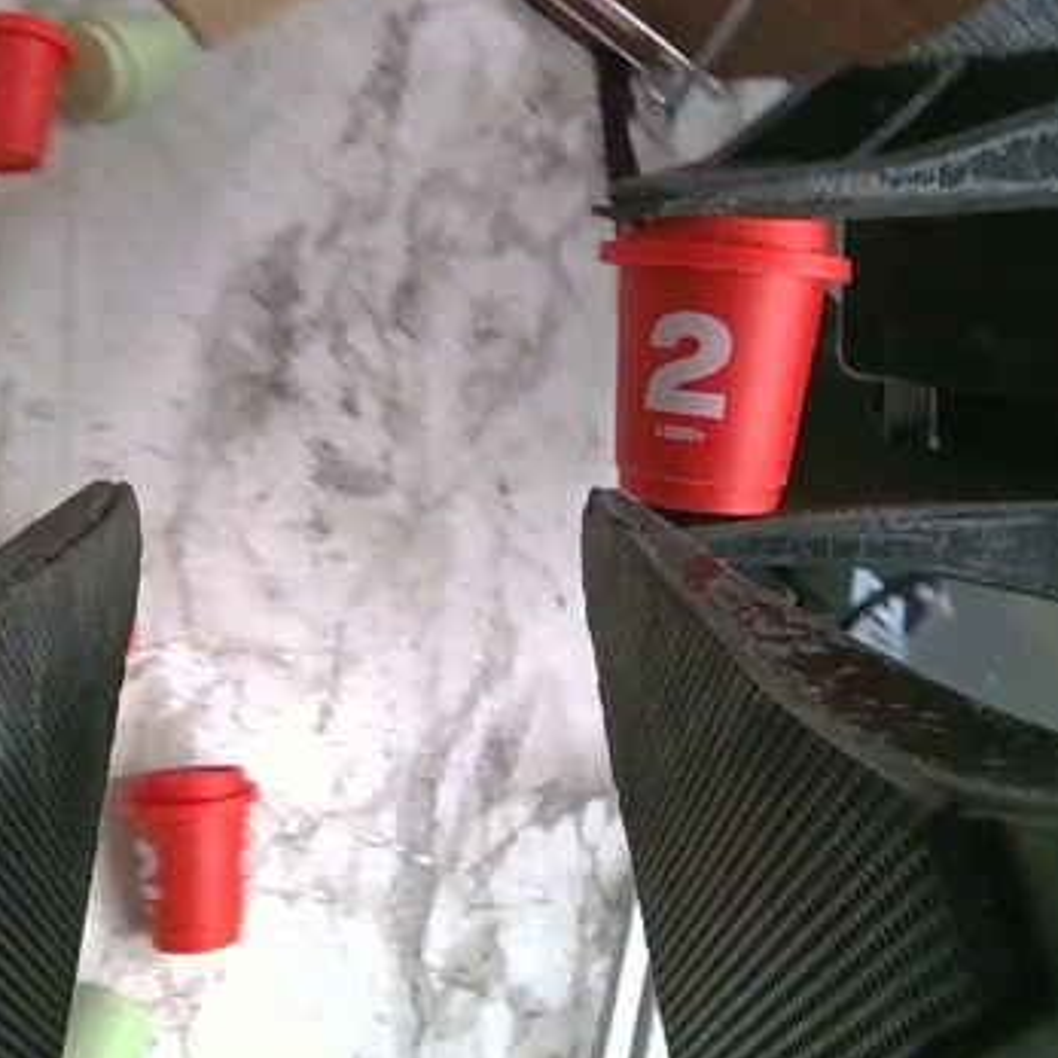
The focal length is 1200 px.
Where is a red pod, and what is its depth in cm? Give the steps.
Location: (721, 300)
Edges: (725, 218), (725, 513)
Size in the image = 513 - 218 = 295 px
Physical size ≈ 4.3 cm
Distance from the camera = focal length · physical size / size in the image = 1200 · 4.3 / 295 = 17.5 cm
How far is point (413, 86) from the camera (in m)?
0.494
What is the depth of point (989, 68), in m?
0.203
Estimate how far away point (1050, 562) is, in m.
0.182
